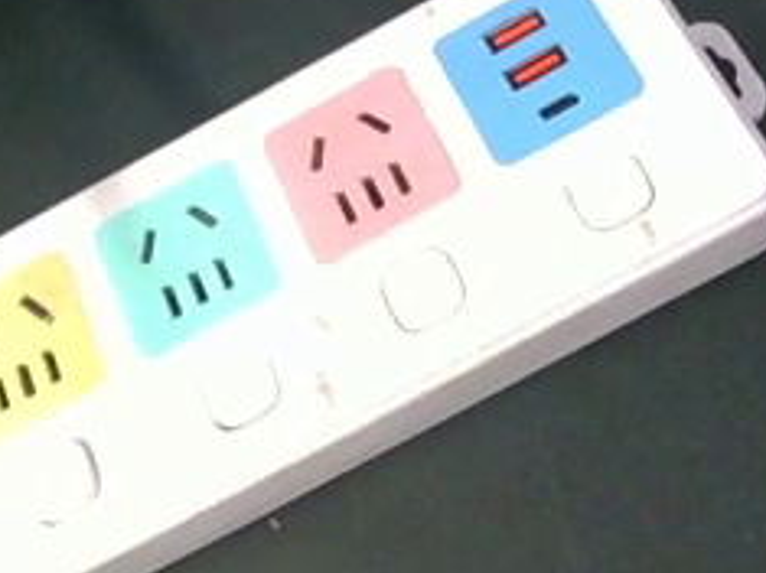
Suppose the photo is turned upside down. Does the teal outlet at x=187, y=258 end up nearer the top than the socket at x=363, y=161?
Answer:
Yes
Measuring each object's horizontal distance from the right edge of the image, which is closer, the teal outlet at x=187, y=258 or the socket at x=363, y=161?
Answer:
The socket
Sweeping your eyes across the image from right to left, which do you reach first, the long white power strip at x=529, y=161 or the teal outlet at x=187, y=258?
Answer:
The long white power strip
Would making a life-size cutout of the long white power strip at x=529, y=161 as large as the teal outlet at x=187, y=258 really is require scaling it down?
Answer:
Yes
After turning the image 90 degrees counterclockwise, is the long white power strip at x=529, y=161 below or above the socket at x=363, y=161?
Answer:
Above
Starting a slow upward pan at the bottom of the picture, which would a viewer see before the other: the socket at x=363, y=161 or the teal outlet at x=187, y=258?
Answer:
The teal outlet
